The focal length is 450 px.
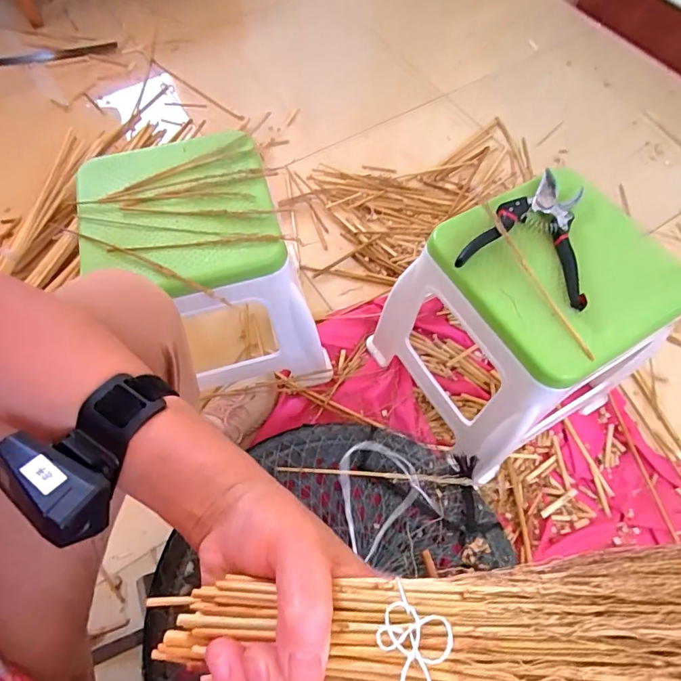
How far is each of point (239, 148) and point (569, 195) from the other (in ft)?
1.397

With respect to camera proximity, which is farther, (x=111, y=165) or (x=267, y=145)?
(x=267, y=145)

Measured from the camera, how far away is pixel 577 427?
0.768 metres

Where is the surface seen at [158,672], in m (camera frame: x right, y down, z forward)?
(-0.168, 0.307, 0.417)

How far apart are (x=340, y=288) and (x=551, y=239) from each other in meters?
0.450

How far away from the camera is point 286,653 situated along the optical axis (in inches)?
6.50

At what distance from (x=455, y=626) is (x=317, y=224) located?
2.902ft

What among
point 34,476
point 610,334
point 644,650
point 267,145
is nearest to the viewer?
point 644,650

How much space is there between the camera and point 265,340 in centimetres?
91.0

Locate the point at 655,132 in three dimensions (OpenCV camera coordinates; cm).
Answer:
(74.6, -49.3, 106.8)

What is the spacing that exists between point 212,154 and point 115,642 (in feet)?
2.143

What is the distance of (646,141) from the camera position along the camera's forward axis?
1.067 m

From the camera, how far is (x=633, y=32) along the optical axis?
3.912 feet

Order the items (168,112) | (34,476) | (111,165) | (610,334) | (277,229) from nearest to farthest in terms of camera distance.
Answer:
(34,476) → (610,334) → (277,229) → (111,165) → (168,112)

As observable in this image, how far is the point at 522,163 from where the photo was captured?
1052 millimetres

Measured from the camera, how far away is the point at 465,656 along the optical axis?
0.521 feet

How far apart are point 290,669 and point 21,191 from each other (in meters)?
1.216

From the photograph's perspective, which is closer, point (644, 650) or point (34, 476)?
point (644, 650)

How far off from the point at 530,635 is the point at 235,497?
14.5 centimetres

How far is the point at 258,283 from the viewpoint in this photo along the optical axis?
0.551 metres

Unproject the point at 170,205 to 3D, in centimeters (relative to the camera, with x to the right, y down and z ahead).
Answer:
(-21.6, -17.1, 57.2)

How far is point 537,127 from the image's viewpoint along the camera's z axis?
1112mm

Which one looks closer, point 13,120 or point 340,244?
point 340,244
